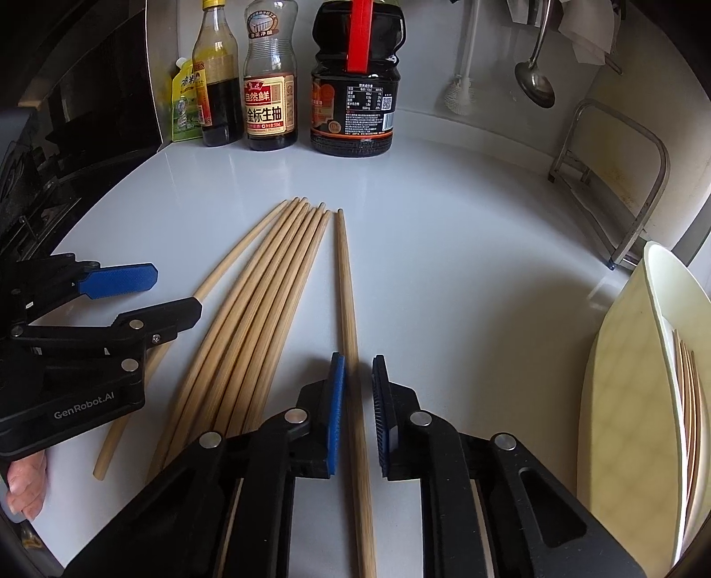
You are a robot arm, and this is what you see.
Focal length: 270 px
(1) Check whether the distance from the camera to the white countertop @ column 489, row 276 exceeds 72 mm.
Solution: yes
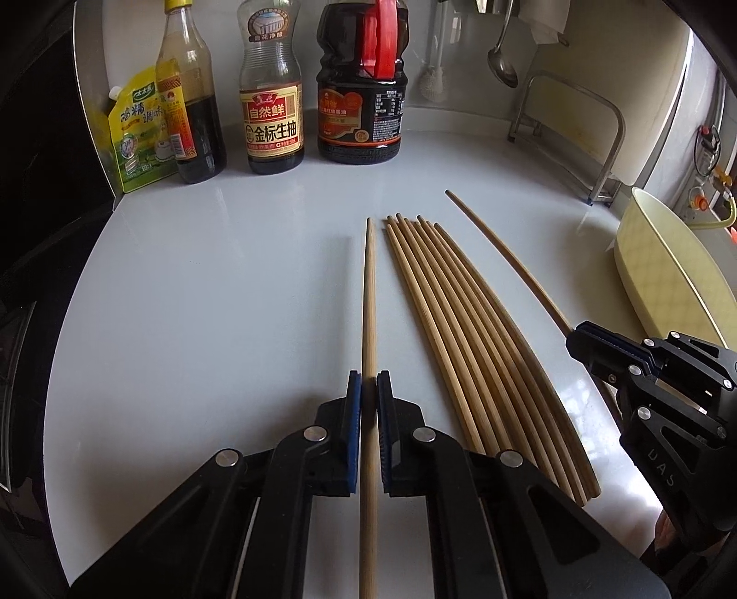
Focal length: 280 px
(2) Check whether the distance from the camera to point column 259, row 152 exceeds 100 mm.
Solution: yes
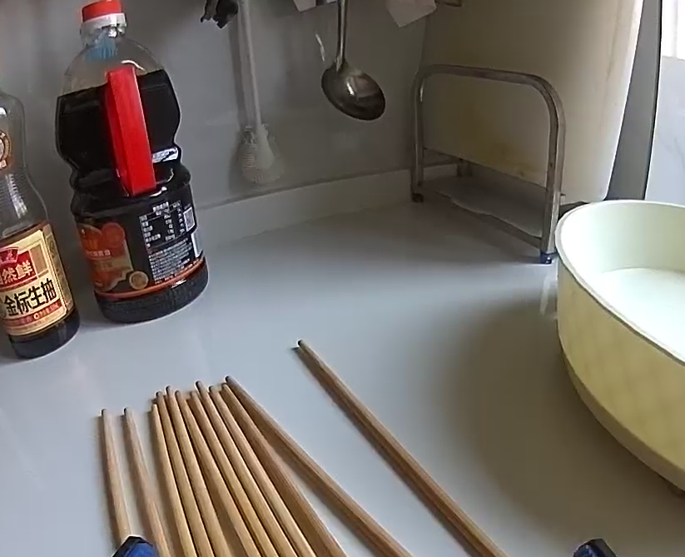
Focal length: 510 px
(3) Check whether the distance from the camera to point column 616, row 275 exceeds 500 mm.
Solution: no
